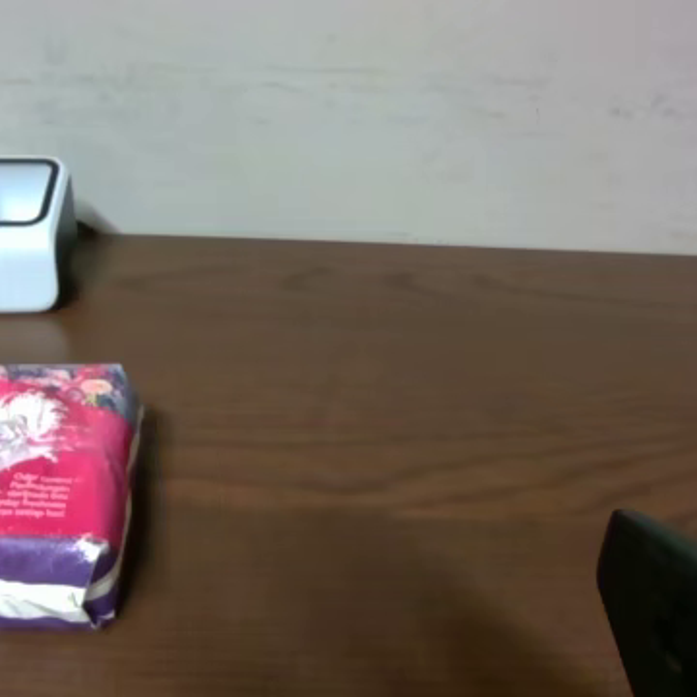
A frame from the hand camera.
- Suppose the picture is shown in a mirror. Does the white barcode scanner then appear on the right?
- yes
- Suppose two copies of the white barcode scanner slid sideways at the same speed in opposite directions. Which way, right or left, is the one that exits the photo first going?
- left
